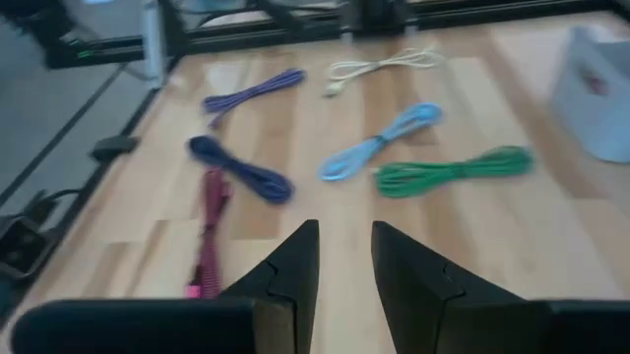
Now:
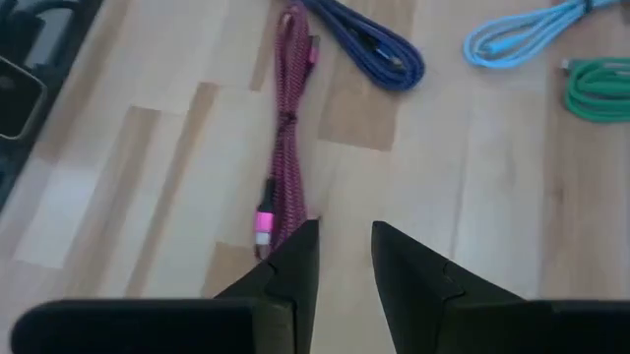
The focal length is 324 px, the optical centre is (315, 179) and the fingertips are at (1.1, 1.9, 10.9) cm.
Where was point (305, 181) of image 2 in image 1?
[223, 267]
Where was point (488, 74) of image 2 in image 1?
[332, 184]
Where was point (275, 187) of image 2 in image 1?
[202, 270]
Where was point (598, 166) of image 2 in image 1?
[402, 221]
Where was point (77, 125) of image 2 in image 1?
[70, 260]
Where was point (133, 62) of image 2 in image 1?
[113, 217]
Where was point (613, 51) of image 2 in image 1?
[401, 160]
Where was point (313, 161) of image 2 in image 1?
[228, 254]
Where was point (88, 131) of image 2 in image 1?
[77, 262]
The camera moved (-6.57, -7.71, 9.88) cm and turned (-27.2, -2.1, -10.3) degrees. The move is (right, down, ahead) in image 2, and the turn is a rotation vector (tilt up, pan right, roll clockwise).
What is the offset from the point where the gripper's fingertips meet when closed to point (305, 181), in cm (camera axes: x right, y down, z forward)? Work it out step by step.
Match in image 1: (223, 267)
Lens distortion: small
With the camera's turn undone = (223, 267) rotated by (27.2, 2.1, 10.3) degrees = (236, 94)
Disparity in y = 94 - 181 = -87 px
Pixels from centre = 94 - 179 = -85 px
Depth = (focal length · move down - pixels from centre · move ahead) / disparity = (324 · (-7.71) - (-85) · 9.88) / (-87) = (-2498.04 - (-839.8)) / (-87) = -1658.24 / (-87) = 19.1 cm
Right of the camera = (x - centre x) · depth / focal length = (305 - 315) · 19.1 / 324 = -0.6 cm
Down from the camera = (y - centre y) · depth / focal length = (181 - 179) · 19.1 / 324 = 0.1 cm
Offset = (right, down, depth) - fingertips = (-0.6, 0.1, 19.1) - (1.1, 1.9, 10.9) = (-1.7, -1.8, 8.2) cm
Between the fingers? no
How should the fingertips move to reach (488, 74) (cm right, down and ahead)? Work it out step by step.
Match in image 1: (332, 184)
Lens distortion: small
With the camera's turn undone = (332, 184) rotated by (27.2, 2.1, 10.3) degrees = (361, 24)
Disparity in x = 361 - 488 = -127 px
Pixels from centre = 361 - 315 = 46 px
Depth = (focal length · move right - pixels from centre · move ahead) / disparity = (324 · (-6.57) - 46 · 9.88) / (-127) = (-2128.68 - 454.48) / (-127) = -2583.16 / (-127) = 20.3 cm
Right of the camera ≈ 11.0 cm
Down from the camera ≈ -6.7 cm
Offset = (right, down, depth) - fingertips = (11.0, -6.7, 20.3) - (1.1, 1.9, 10.9) = (9.9, -8.6, 9.4) cm
Between the fingers? no
